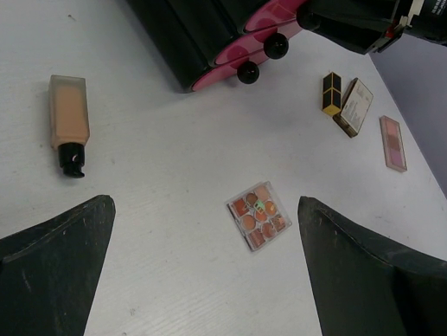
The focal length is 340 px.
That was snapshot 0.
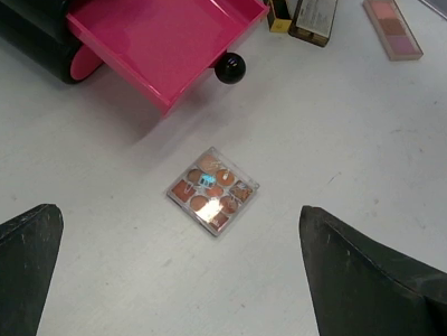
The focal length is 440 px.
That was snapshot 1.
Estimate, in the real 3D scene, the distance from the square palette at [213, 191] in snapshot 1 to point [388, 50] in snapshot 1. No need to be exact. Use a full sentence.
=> The vector from the square palette at [213, 191] in snapshot 1 to point [388, 50] in snapshot 1 has a length of 13 inches.
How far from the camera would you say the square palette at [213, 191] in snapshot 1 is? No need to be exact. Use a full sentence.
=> The square palette at [213, 191] in snapshot 1 is at a depth of 17 inches.
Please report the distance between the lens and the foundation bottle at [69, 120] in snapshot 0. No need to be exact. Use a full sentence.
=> In camera coordinates, the foundation bottle at [69, 120] in snapshot 0 has a depth of 12 inches.
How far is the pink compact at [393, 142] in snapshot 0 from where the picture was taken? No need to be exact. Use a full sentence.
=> From the lens, the pink compact at [393, 142] in snapshot 0 is about 25 inches away.
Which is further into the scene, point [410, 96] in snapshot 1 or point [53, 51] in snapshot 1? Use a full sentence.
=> For point [410, 96] in snapshot 1 versus point [53, 51] in snapshot 1, the deeper object is point [410, 96] in snapshot 1.
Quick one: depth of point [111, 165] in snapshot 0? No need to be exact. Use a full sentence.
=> Point [111, 165] in snapshot 0 lies at roughly 14 inches from the camera.
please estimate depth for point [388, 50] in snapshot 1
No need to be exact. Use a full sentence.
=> The camera depth at point [388, 50] in snapshot 1 is 23 inches.
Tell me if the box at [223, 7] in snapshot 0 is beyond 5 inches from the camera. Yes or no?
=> Yes
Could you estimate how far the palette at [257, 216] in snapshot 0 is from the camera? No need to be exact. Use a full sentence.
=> Relative to the camera, the palette at [257, 216] in snapshot 0 sits at a depth of 17 inches.
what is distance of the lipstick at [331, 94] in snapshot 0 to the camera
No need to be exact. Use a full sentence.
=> From the look of it, the lipstick at [331, 94] in snapshot 0 is 22 inches from the camera.
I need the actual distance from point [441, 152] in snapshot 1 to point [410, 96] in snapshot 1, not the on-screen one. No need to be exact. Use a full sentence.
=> The 3D distance between point [441, 152] in snapshot 1 and point [410, 96] in snapshot 1 comes to 3 inches.
